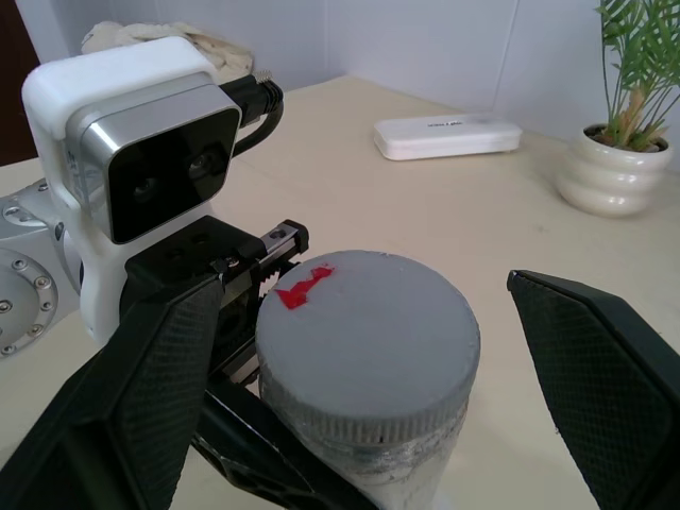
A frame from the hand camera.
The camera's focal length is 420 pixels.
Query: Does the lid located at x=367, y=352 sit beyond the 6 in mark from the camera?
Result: no
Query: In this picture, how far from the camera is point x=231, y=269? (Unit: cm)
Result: 13.0 cm
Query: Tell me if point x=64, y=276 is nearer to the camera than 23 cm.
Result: yes
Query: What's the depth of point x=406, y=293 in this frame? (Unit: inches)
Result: 4.2 in
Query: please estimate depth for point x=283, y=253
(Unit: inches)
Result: 5.9 in
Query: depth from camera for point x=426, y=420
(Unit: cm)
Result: 8.7 cm
